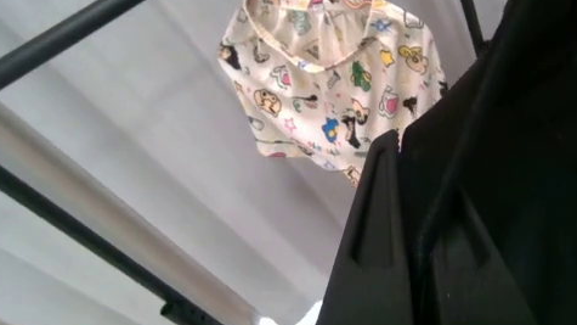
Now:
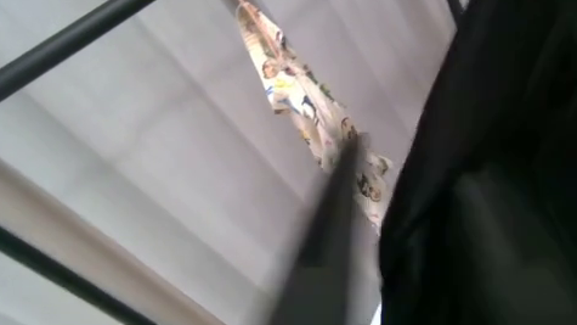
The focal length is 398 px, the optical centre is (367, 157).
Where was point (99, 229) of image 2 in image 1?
[114, 196]
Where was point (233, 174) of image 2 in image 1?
[242, 149]
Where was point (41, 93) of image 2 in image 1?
[64, 64]
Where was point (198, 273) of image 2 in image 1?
[206, 241]
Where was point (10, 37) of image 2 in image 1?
[36, 10]
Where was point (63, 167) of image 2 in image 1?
[82, 136]
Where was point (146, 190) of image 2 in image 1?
[159, 161]
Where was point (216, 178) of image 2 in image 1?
[226, 152]
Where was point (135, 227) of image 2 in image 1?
[148, 195]
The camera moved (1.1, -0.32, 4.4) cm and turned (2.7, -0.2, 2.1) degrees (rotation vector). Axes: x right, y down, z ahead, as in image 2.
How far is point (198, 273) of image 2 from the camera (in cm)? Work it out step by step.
Same point in image 1: (206, 241)
Lens distortion: small
Without the rotation = (206, 241) rotated by (-2.7, 0.2, -2.1) degrees = (209, 267)
Disparity in x = 209 - 198 = 11 px
Pixels from centre = 209 - 367 = -158 px
Depth = (focal length * move right - pixels from centre * move ahead) / disparity = (398 * 1.1 - (-158) * 4.4) / 11 = (437.8 - (-695.2)) / 11 = 1133 / 11 = 103.0 cm
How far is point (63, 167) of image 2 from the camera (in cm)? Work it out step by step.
Same point in image 1: (82, 136)
Lens distortion: small
Without the rotation = (82, 136) rotated by (-2.7, 0.2, -2.1) degrees = (84, 165)
Disparity in x = 84 - 63 = 21 px
Pixels from centre = 84 - 367 = -283 px
Depth = (focal length * move right - pixels from centre * move ahead) / disparity = (398 * 1.1 - (-283) * 4.4) / 21 = (437.8 - (-1245.2)) / 21 = 1683 / 21 = 80.1 cm
